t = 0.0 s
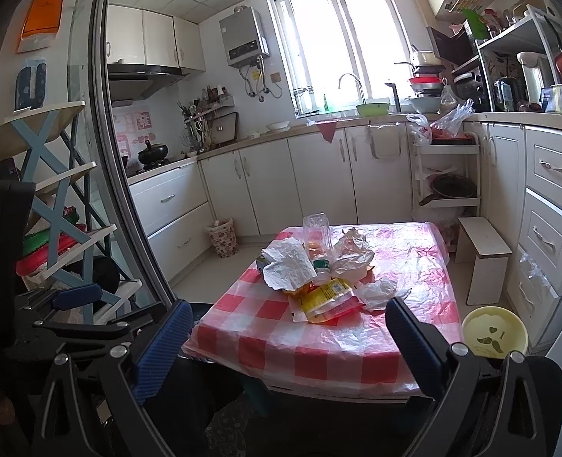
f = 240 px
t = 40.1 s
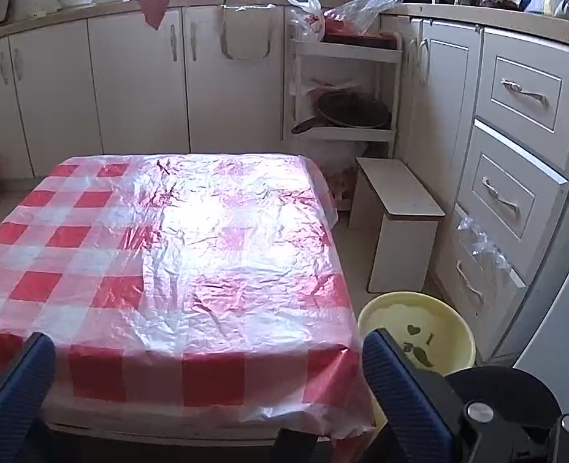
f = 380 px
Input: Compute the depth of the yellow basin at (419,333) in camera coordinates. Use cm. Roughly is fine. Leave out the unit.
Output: 69
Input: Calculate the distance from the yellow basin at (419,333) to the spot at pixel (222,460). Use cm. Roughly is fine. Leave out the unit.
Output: 44
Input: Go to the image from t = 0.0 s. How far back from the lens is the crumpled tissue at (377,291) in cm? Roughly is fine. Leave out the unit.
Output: 40
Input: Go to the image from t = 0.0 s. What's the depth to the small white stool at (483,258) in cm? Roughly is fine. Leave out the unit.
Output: 65
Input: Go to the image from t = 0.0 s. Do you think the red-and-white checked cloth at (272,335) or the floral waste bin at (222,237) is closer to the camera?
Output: red-and-white checked cloth
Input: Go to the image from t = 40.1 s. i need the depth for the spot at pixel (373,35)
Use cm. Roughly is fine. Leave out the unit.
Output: 109
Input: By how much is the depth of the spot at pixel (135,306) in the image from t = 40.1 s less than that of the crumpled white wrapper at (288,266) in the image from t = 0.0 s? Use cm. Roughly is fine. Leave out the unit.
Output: 13
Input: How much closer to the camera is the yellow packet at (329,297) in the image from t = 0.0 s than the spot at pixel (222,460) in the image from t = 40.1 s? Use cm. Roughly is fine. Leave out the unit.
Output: 17
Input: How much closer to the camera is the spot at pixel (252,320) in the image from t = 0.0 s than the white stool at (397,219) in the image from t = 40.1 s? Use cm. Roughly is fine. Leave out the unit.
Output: 50
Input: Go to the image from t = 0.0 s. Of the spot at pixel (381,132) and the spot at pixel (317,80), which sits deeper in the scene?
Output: spot at pixel (317,80)
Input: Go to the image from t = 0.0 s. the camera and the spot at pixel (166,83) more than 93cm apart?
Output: yes
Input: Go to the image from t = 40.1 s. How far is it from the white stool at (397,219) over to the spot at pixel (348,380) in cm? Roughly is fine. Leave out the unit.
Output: 68
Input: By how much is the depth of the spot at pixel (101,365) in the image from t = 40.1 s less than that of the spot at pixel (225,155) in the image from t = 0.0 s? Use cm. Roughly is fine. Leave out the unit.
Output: 132
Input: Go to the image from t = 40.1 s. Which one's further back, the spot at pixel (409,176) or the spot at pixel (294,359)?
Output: spot at pixel (409,176)
